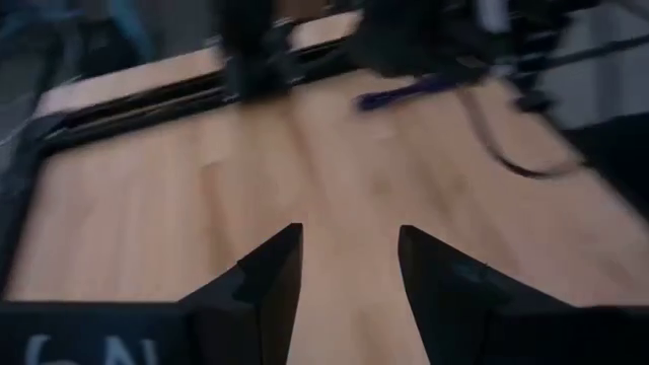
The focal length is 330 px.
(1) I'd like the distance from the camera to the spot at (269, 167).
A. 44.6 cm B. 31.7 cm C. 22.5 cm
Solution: A.
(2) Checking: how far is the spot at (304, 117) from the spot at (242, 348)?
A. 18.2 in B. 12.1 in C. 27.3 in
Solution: A.
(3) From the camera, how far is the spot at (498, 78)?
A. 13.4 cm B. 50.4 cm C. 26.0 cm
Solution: B.
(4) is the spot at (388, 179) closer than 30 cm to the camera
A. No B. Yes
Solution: A.
